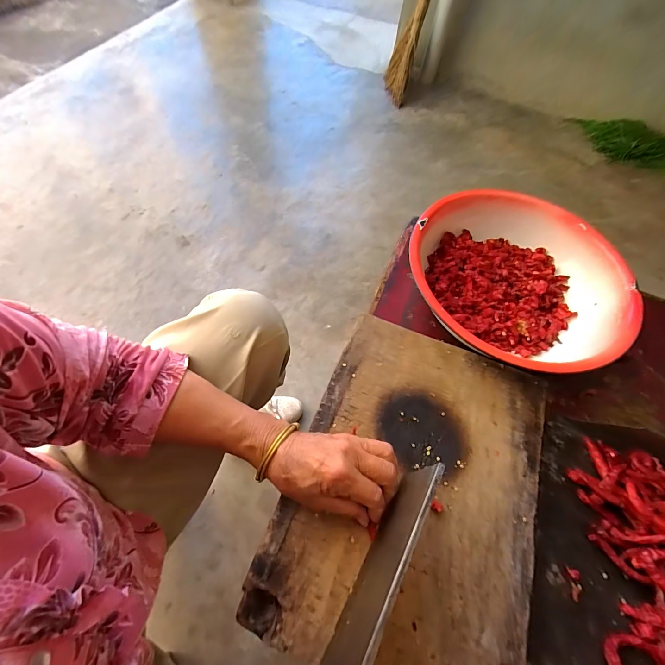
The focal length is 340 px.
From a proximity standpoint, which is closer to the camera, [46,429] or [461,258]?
[46,429]

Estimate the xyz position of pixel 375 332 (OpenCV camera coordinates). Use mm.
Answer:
(55, 0, 436)

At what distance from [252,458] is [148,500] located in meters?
0.168

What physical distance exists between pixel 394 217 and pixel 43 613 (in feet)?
3.777

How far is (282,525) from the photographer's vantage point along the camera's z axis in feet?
1.068

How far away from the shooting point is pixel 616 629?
1.070ft

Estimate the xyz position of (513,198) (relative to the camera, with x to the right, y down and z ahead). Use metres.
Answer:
(0.268, -0.198, 0.504)

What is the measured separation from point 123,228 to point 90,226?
0.463ft

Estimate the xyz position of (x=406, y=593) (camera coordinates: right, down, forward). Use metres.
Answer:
(0.067, 0.236, 0.307)

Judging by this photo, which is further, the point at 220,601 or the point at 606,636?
the point at 220,601

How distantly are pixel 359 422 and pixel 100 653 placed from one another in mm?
264

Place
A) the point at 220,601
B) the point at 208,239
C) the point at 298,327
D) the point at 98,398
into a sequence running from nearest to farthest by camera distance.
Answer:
the point at 98,398 → the point at 220,601 → the point at 298,327 → the point at 208,239

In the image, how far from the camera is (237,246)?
40.51 inches

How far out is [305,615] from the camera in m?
0.296

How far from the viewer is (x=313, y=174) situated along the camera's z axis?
121.8 cm

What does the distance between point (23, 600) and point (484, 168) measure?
1.519m

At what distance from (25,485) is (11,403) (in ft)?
0.204

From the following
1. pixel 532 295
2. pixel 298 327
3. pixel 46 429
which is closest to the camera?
pixel 46 429

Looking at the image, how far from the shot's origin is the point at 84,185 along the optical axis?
121.7 centimetres

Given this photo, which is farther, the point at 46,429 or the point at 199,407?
the point at 199,407

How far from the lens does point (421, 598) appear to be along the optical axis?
30.5 cm

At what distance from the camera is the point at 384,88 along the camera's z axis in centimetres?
138.8

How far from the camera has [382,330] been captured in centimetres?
43.7
